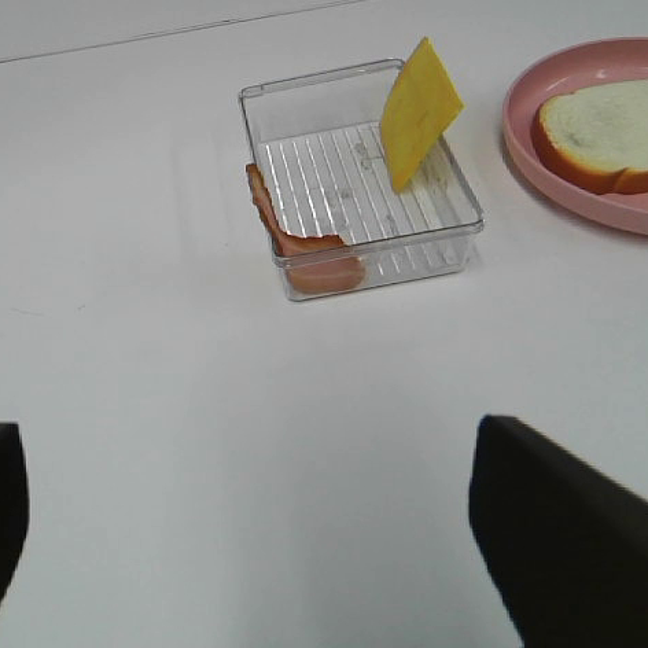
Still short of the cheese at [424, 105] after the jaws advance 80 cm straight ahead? No.
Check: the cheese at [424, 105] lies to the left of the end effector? No.
